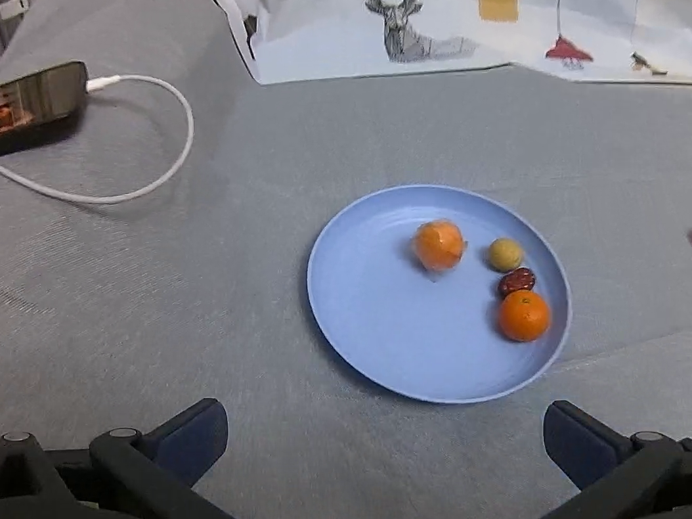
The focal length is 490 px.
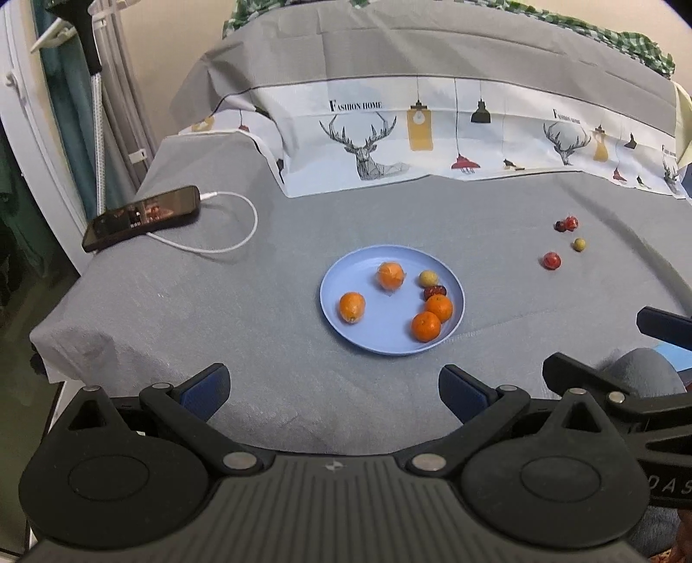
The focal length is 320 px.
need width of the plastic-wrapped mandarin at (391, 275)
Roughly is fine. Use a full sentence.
The breadth of the plastic-wrapped mandarin at (391, 275) is about 4 centimeters.

